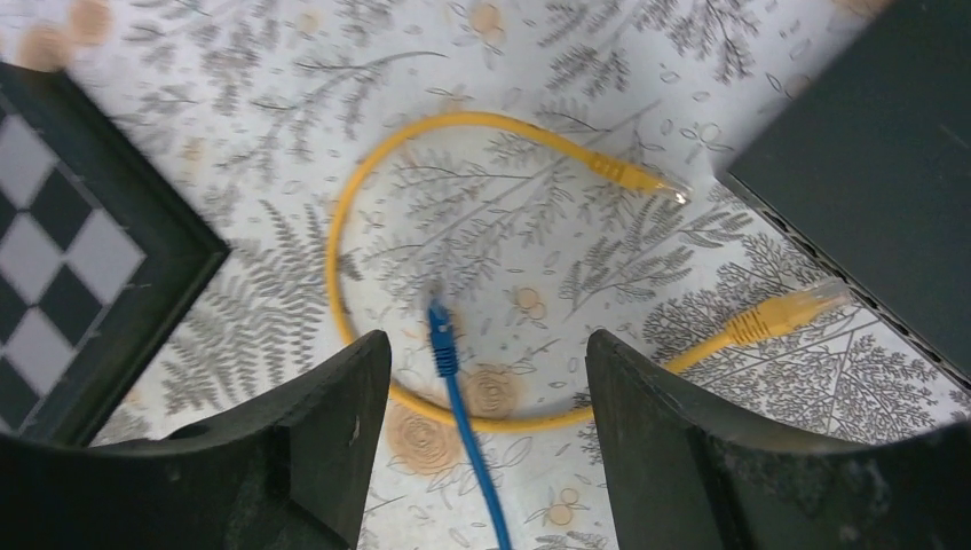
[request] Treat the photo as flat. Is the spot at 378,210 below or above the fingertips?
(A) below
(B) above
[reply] B
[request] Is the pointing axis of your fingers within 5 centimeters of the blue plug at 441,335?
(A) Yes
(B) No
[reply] B
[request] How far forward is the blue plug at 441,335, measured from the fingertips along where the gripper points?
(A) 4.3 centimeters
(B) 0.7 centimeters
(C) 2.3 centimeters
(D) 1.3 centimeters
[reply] A
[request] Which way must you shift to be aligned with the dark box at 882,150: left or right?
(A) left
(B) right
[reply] B
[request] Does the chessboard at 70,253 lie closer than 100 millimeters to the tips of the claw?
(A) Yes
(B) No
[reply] B
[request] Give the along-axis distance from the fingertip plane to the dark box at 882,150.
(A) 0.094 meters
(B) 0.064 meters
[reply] B
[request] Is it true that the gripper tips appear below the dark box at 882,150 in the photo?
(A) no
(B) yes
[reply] B
